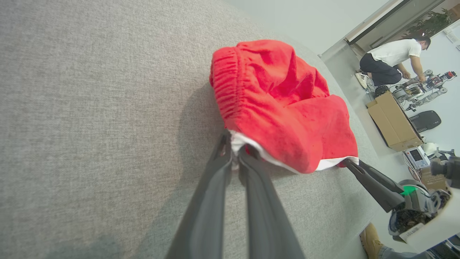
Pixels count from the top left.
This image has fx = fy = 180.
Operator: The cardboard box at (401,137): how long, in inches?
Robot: 27.6in
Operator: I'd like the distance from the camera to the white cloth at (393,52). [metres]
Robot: 2.260m
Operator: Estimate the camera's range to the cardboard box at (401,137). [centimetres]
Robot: 195.6cm
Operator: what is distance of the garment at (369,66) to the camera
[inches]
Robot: 99.1in
